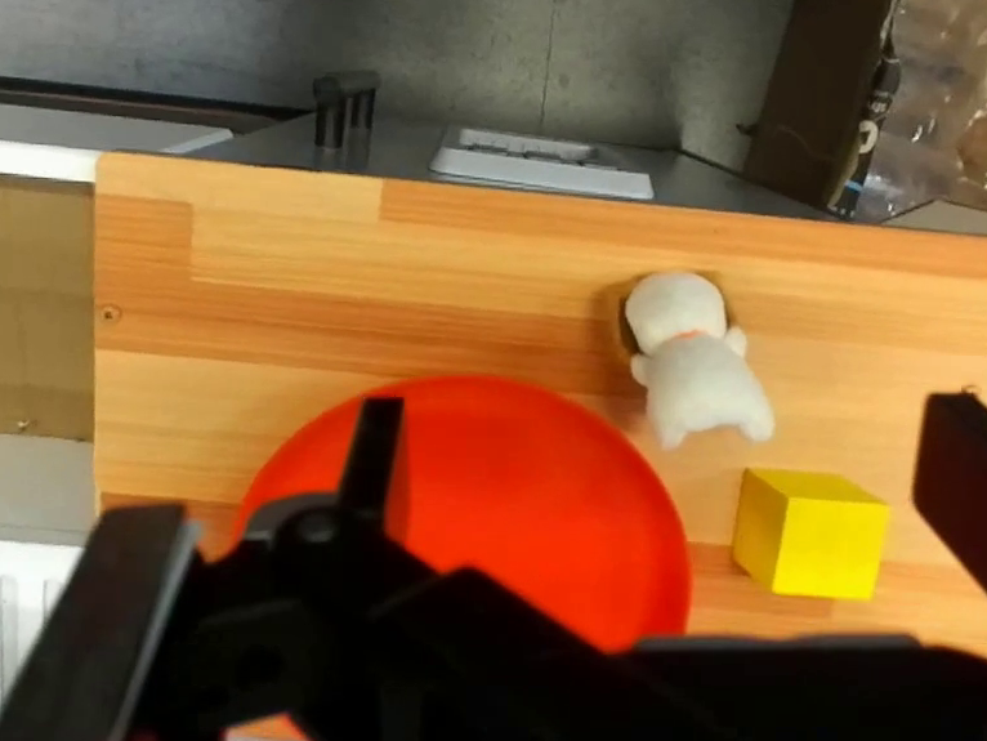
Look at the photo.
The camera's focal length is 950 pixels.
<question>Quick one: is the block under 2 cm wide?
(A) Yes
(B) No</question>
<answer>B</answer>
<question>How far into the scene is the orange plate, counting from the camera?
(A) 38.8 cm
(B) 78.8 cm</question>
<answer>A</answer>
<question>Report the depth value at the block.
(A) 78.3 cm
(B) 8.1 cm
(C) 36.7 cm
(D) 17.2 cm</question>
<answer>C</answer>
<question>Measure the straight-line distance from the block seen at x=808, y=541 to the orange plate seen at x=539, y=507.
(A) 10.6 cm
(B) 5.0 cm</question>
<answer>A</answer>
